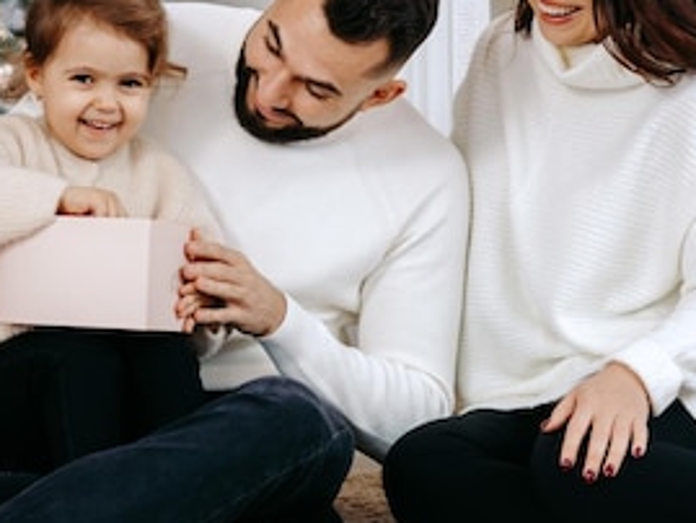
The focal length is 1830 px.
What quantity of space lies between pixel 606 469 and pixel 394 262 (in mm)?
389

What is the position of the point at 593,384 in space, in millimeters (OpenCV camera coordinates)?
(234, 117, 1746)

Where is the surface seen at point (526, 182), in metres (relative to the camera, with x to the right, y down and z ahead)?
(0.20, -0.09, 2.02)

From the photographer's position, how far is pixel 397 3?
1.85 metres

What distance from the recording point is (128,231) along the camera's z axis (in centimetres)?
170

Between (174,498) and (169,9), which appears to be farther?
(169,9)

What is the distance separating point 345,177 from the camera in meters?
2.00

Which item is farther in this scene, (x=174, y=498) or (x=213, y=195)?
(x=213, y=195)

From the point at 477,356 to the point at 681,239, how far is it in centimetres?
28

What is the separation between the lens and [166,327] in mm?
1735

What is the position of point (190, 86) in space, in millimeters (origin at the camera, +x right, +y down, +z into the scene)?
(-175, -194, 2033)

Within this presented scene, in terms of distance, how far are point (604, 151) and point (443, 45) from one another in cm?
96

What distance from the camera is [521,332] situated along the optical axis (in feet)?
6.56

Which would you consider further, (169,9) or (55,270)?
(169,9)

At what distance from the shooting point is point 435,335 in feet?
6.48

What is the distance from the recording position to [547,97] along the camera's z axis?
202cm

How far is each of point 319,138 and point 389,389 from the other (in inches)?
11.5

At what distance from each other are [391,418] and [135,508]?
412mm

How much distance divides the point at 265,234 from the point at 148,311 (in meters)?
0.30

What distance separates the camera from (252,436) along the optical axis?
1.68 metres

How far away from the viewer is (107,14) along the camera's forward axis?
5.88ft
